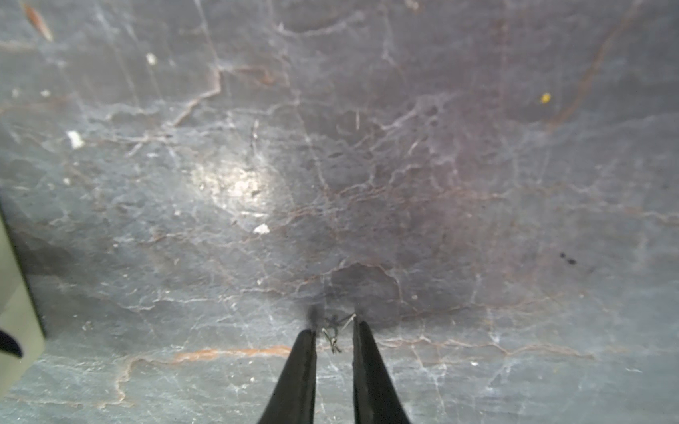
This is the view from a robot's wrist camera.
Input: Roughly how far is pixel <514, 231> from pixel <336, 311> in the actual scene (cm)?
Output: ~6.0 cm
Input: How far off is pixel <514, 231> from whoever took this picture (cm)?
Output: ~7.8 cm
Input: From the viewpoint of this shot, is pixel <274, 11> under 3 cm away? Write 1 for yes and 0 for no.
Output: 0
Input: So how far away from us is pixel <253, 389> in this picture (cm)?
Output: ~12.5 cm
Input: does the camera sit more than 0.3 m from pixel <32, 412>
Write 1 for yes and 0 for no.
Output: 0
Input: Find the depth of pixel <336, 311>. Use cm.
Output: ~9.6 cm
